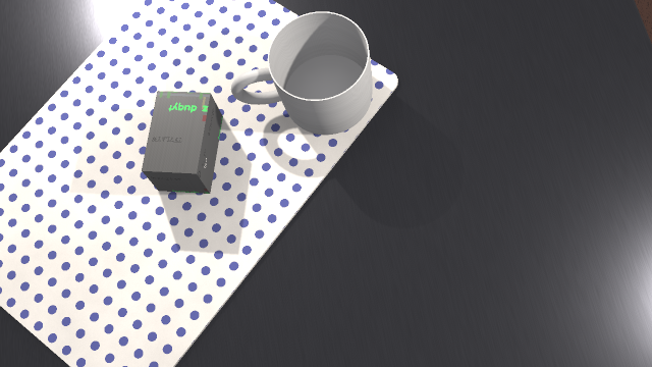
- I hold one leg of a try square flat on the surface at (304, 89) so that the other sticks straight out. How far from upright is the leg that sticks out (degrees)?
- about 0 degrees
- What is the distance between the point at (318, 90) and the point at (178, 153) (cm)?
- about 13 cm
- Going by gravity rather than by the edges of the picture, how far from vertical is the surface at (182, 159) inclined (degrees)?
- about 90 degrees
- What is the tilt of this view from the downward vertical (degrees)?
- about 23 degrees
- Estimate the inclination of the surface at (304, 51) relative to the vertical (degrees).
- about 3 degrees
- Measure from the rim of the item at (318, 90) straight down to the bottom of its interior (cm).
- about 6 cm
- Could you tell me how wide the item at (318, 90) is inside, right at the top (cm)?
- about 8 cm
